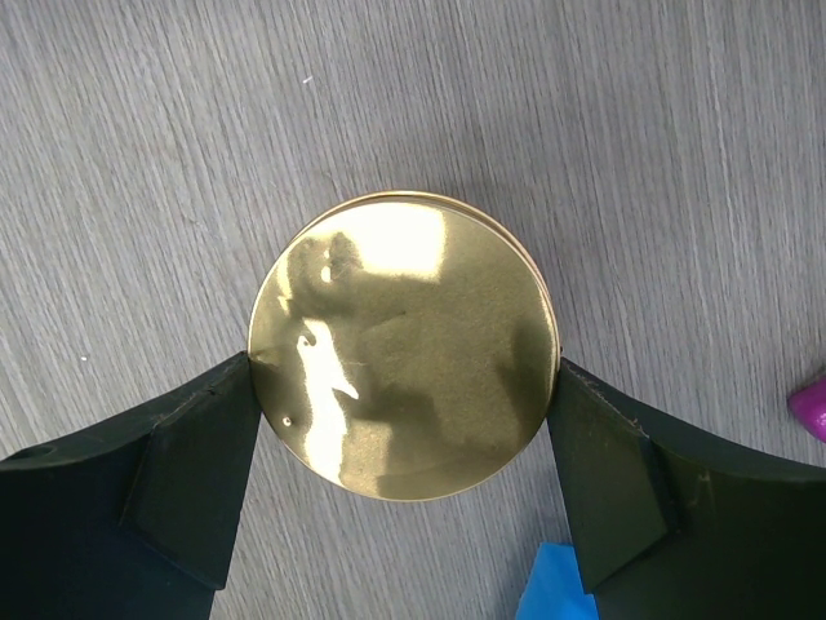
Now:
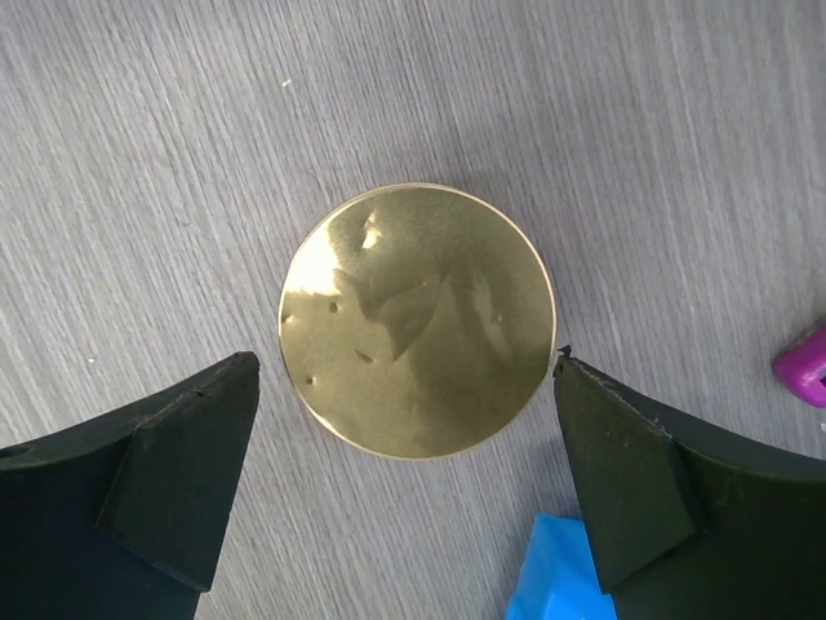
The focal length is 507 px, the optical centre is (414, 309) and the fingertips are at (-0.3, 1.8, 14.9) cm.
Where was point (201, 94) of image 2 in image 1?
[217, 86]
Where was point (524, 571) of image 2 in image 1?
[525, 599]
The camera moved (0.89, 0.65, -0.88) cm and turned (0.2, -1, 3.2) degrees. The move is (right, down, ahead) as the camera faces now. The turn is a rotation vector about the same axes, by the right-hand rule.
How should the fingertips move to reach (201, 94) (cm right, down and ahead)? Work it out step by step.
Same point in image 1: (217, 86)
Lens distortion: small
With the camera's turn undone = (217, 86) rotated by (-0.2, 1, -3.2) degrees = (215, 101)
Parallax in x = 215 - 201 = 14 px
Pixels from centre = 215 - 414 = -199 px
Depth = (focal length * move right - pixels from centre * move ahead) / parallax = (507 * 0.89 - (-199) * (-0.88)) / 14 = (451.23 - 175.12) / 14 = 276.11 / 14 = 19.7 cm
Right of the camera = (x - centre x) * depth / focal length = (201 - 414) * 19.7 / 507 = -8.3 cm
Down from the camera = (y - centre y) * depth / focal length = (94 - 309) * 19.7 / 507 = -8.4 cm
Offset = (right, down, depth) - fingertips = (-8.3, -8.4, 19.7) - (-0.3, 1.8, 14.9) = (-8.0, -10.2, 4.8) cm
Would closing now pinch that exact spot? no
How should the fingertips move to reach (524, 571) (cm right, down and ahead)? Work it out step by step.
Same point in image 1: (525, 599)
Lens distortion: small
With the camera's turn undone = (525, 599) rotated by (-0.2, 1, -3.2) degrees = (551, 596)
Parallax in x = 551 - 524 = 27 px
Pixels from centre = 551 - 414 = 137 px
Depth = (focal length * move right - pixels from centre * move ahead) / parallax = (507 * 0.89 - 137 * (-0.88)) / 27 = (451.23 - (-120.56)) / 27 = 571.79 / 27 = 21.2 cm
Right of the camera = (x - centre x) * depth / focal length = (524 - 414) * 21.2 / 507 = 4.6 cm
Down from the camera = (y - centre y) * depth / focal length = (571 - 309) * 21.2 / 507 = 11.0 cm
Offset = (right, down, depth) - fingertips = (4.6, 11.0, 21.2) - (-0.3, 1.8, 14.9) = (4.9, 9.2, 6.3) cm
Would closing now pinch that exact spot? no
